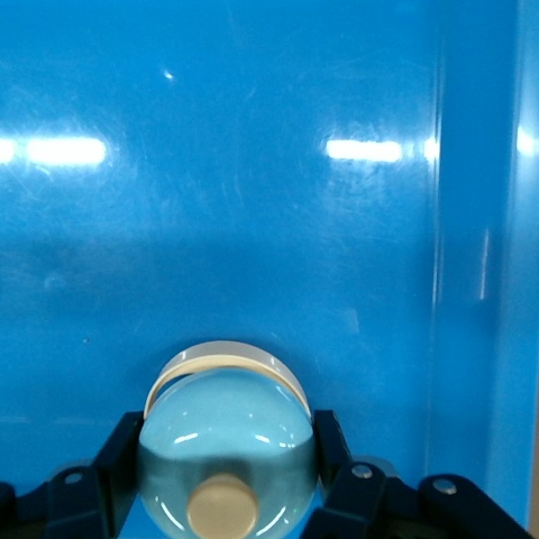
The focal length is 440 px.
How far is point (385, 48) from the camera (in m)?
0.149
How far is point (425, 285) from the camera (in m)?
0.159
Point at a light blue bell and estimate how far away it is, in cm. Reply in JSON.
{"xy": [228, 449], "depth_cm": 11.8}
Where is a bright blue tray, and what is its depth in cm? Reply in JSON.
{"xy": [233, 201], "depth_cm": 15.8}
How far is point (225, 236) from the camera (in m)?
0.160
